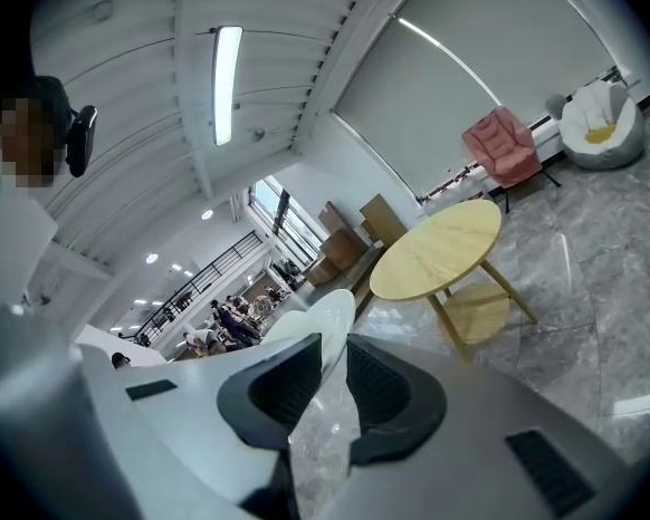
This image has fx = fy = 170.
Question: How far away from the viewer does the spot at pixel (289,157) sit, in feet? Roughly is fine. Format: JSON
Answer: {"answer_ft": 9}

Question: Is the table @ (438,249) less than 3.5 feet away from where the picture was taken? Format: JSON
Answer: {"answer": true}

